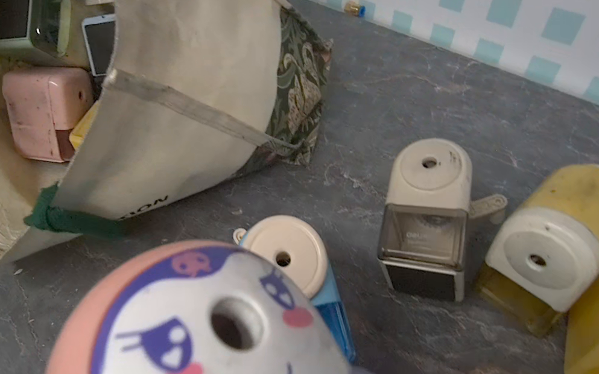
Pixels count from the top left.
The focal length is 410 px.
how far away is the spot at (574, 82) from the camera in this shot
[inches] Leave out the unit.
20
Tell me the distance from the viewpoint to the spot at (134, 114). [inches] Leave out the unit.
9
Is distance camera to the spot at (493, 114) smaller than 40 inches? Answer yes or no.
yes
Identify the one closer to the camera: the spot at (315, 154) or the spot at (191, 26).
spot at (191, 26)
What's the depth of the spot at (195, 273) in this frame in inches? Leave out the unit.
3
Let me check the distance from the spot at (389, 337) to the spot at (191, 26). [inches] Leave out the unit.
9
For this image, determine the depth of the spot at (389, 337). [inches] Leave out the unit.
11
